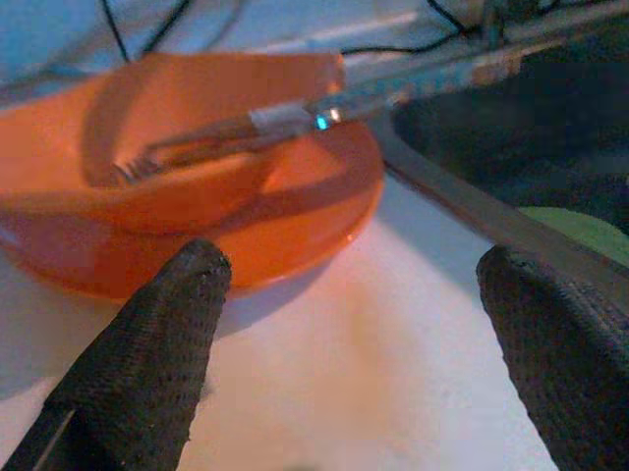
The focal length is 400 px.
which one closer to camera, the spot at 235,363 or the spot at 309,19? the spot at 235,363
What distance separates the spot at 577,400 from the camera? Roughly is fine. approximately 6 cm
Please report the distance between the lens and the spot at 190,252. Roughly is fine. approximately 9 cm
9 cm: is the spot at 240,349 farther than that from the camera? yes
